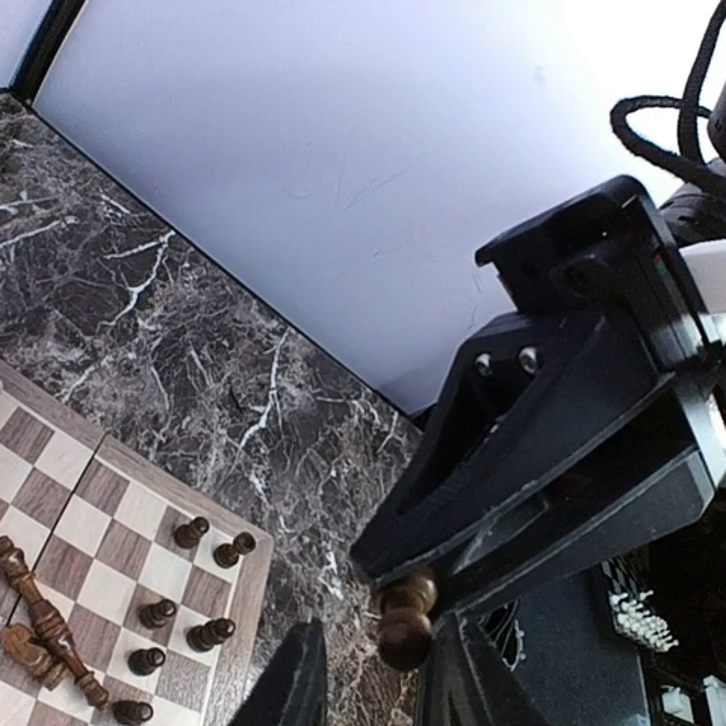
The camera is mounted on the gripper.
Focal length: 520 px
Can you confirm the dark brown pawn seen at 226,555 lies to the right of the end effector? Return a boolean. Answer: False
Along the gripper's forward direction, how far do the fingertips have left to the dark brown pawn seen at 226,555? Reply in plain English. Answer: The forward offset of the dark brown pawn seen at 226,555 from the gripper's fingertips along the approach axis is 0.172 metres.
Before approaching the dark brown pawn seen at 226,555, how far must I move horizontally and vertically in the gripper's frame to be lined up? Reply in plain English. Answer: The alignment correction needed for the dark brown pawn seen at 226,555 in gripper coordinates is 0.098 metres left and 0.152 metres down.
